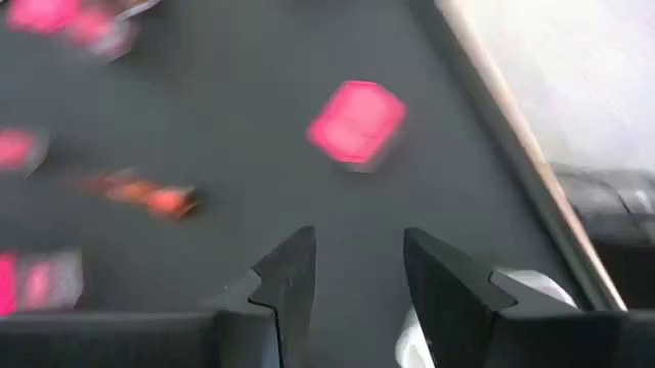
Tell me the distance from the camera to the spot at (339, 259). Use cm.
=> 36.2 cm
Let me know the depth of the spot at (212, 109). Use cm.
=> 40.5 cm
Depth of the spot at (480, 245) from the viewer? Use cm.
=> 33.7 cm
